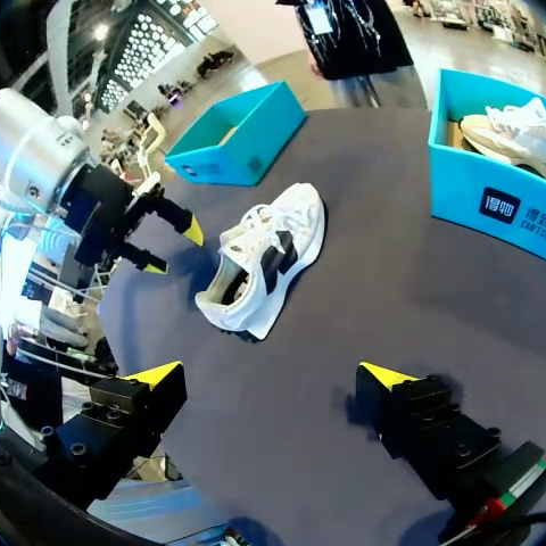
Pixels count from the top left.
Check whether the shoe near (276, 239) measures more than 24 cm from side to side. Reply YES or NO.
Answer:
NO.
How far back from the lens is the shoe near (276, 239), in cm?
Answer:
About 35.3 cm.
